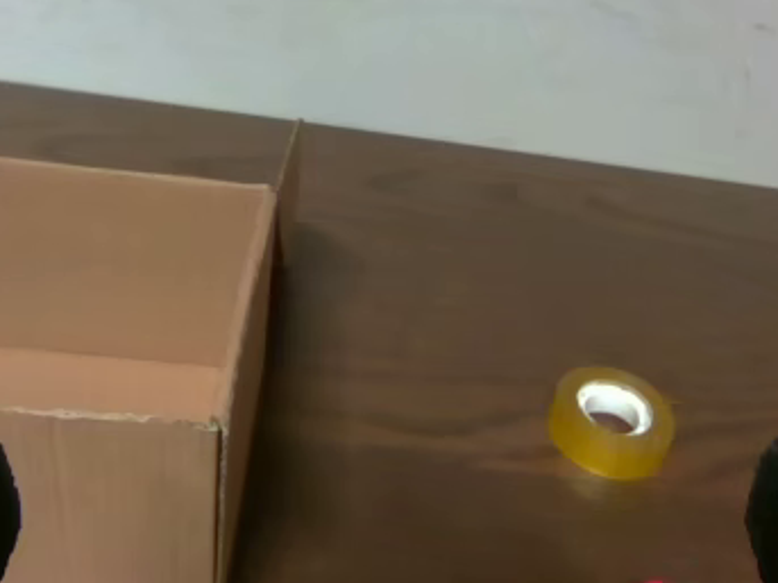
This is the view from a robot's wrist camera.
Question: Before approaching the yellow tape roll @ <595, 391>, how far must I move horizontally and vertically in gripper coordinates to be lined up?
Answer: right by 10.7 cm / down by 14.3 cm

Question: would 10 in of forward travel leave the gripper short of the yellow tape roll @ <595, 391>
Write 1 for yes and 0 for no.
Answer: 0

